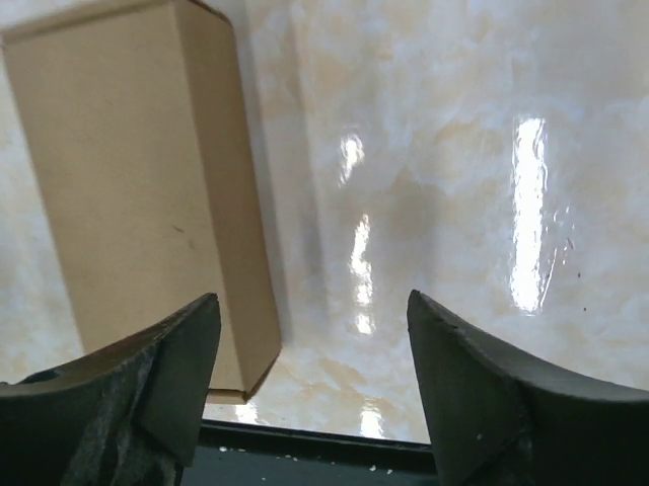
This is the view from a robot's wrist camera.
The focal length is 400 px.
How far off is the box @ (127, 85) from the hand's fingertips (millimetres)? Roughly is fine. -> 119 mm.
